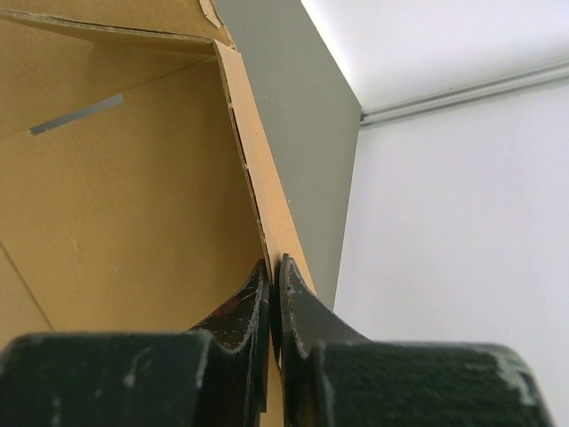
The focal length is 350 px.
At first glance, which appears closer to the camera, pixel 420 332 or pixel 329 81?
pixel 420 332

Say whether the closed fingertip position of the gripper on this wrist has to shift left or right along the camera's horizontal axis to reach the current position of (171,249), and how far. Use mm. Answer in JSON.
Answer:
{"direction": "left", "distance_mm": 57}

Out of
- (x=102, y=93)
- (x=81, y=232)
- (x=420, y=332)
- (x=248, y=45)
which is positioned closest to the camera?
(x=102, y=93)

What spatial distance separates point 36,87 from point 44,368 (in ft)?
0.60

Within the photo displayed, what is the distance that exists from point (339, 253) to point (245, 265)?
42.4 centimetres

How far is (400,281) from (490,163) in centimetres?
25.7

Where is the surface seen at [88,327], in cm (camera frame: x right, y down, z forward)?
(-11.8, 6.7, 20.8)

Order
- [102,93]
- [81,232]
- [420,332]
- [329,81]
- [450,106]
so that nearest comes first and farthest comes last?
1. [102,93]
2. [81,232]
3. [420,332]
4. [329,81]
5. [450,106]

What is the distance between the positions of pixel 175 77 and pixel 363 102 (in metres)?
0.66

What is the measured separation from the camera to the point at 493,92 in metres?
0.64

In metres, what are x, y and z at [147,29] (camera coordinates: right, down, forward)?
(-0.059, -0.080, 0.147)

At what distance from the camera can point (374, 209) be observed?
0.68m

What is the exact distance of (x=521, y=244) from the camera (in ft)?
1.67

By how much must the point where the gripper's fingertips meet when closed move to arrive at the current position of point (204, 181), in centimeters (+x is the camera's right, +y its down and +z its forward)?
(-3.7, -3.8, 2.8)

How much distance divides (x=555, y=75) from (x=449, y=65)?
0.555 feet

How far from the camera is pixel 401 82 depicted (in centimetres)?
69.4

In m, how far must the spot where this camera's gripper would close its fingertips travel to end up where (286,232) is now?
0.01

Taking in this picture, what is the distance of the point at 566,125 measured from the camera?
0.55m

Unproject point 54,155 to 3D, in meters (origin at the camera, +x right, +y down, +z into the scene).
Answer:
(-0.121, -0.032, 0.181)

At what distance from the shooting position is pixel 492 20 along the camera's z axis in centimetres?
55.3

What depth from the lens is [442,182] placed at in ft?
2.06

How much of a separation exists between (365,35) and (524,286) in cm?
48.1

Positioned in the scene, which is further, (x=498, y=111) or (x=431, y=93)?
(x=431, y=93)

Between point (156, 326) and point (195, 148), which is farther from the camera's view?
point (156, 326)

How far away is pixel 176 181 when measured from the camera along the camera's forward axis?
17.9 cm

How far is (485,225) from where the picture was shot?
1.800 feet

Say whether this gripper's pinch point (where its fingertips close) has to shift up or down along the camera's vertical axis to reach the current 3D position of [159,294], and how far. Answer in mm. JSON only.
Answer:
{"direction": "down", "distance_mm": 24}
